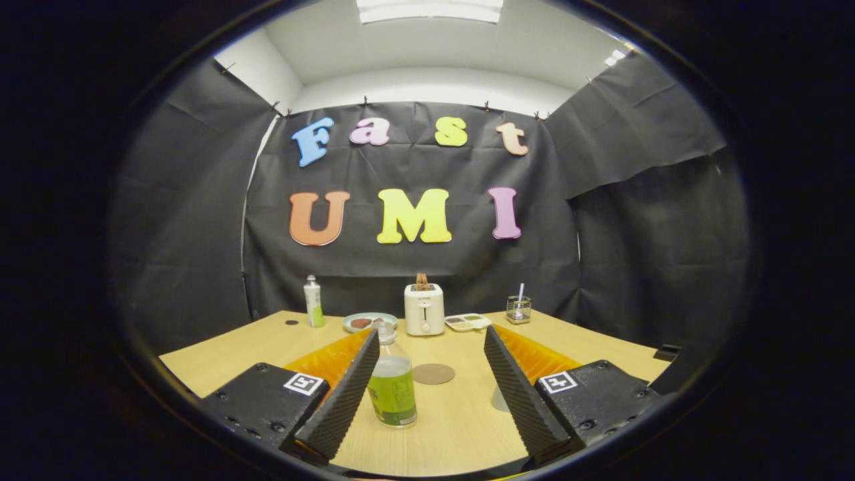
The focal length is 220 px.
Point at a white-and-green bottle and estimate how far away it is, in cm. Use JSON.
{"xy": [313, 302], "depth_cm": 60.5}
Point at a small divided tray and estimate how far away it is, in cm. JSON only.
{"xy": [467, 322], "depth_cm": 69.3}
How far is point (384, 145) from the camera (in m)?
0.974
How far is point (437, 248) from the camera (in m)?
0.949
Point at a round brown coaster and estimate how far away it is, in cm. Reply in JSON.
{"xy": [433, 373], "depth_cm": 36.5}
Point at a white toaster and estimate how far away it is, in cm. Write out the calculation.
Position in the image: (424, 308)
Opposite edges: (405, 310), (443, 308)
Size in the image = √((443 − 405)² + (310 − 308)²) = 38 px
Physical size ≈ 11.6 cm
Depth = focal length × physical size ÷ size in the image = 220 × 11.6 ÷ 38 = 67.2 cm
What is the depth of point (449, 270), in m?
0.933
